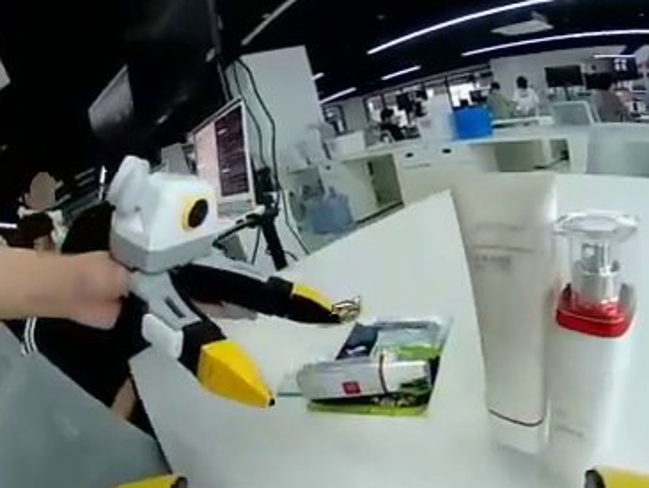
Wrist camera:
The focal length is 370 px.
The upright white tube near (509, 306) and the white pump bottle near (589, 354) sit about 5.2 cm from each other.
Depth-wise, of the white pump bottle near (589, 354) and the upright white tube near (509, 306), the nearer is the white pump bottle.
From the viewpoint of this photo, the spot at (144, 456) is 31.3 cm away.
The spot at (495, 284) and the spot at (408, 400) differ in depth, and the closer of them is the spot at (495, 284).
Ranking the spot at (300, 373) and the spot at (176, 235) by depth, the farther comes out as the spot at (300, 373).
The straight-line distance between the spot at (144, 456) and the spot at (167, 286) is 21.2 cm.
